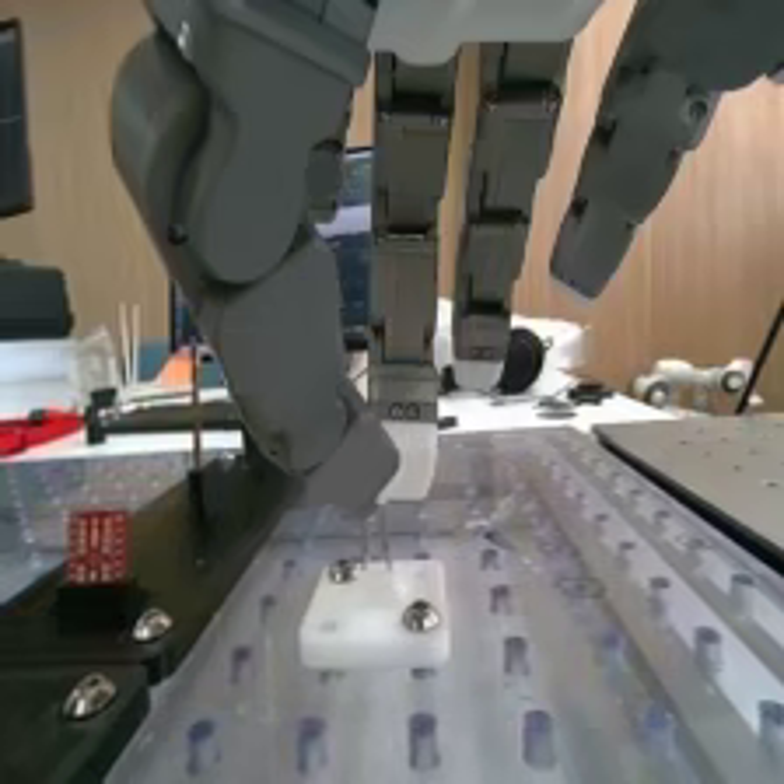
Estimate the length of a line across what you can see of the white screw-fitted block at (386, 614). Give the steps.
Physical span ~ 3.8 cm
Endpoints: (304, 617), (444, 612)
Apparent span = sqrt((444 - 304)**2 + (617 - 612)**2) = 140 px
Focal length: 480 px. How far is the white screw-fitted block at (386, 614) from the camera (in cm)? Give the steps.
Distance from the camera = focal length * physical span / apparent span = 480 * 3.8 / 140 = 13.0 cm
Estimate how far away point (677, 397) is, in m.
2.434
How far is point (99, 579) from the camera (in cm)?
14.6
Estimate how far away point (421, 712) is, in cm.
10.8
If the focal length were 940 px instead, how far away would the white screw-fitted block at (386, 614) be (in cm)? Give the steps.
Distance from the camera = focal length * physical span / apparent span = 940 * 3.8 / 140 = 25.5 cm
